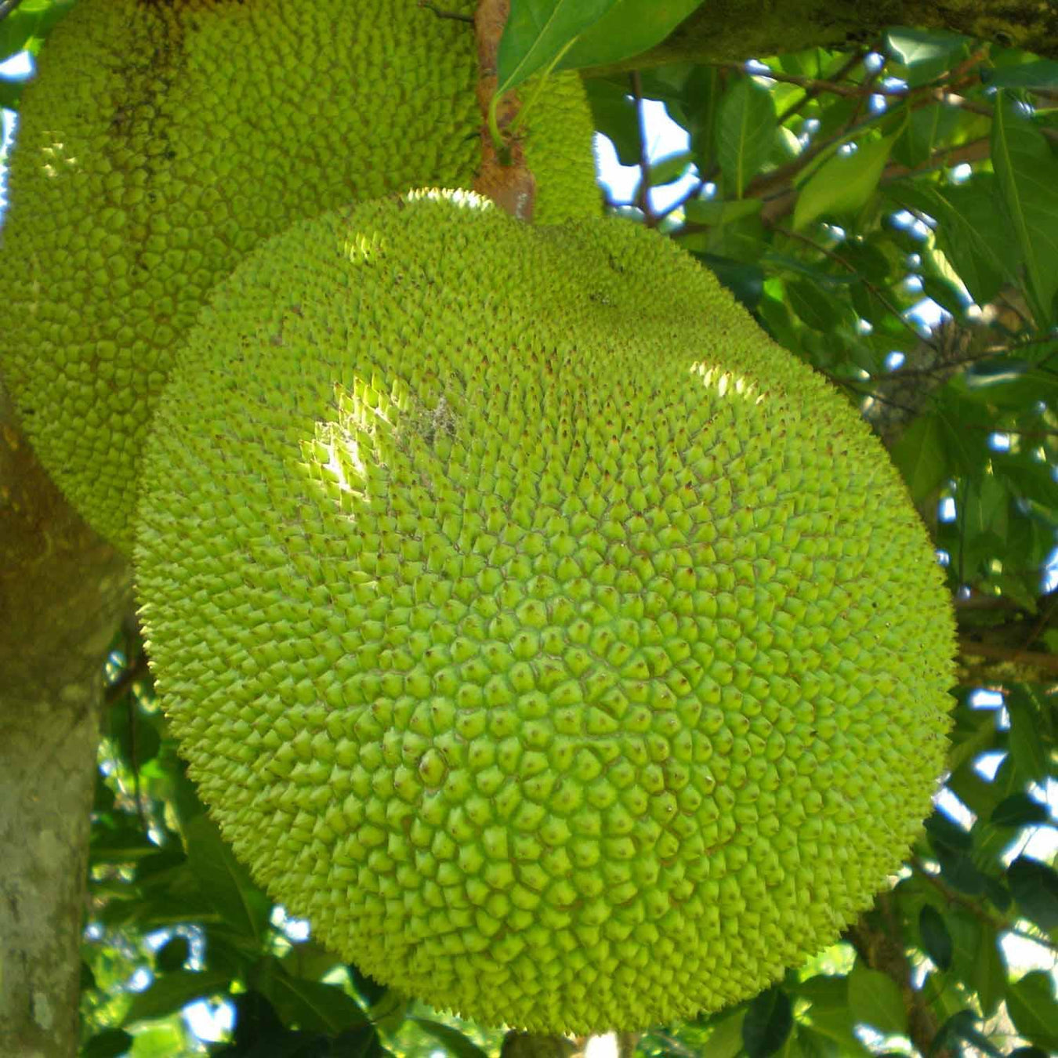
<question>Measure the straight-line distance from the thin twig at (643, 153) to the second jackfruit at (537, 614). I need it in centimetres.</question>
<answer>Roughly 55.9 centimetres.</answer>
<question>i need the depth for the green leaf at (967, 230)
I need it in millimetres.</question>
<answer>Roughly 1047 millimetres.</answer>
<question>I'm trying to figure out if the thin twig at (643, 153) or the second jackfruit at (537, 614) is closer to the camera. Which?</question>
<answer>The second jackfruit.</answer>
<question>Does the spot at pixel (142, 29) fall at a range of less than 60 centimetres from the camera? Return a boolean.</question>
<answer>False</answer>
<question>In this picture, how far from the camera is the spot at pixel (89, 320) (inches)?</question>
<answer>Roughly 35.1 inches.</answer>
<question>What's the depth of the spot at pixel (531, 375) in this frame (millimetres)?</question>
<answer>Roughly 789 millimetres.</answer>
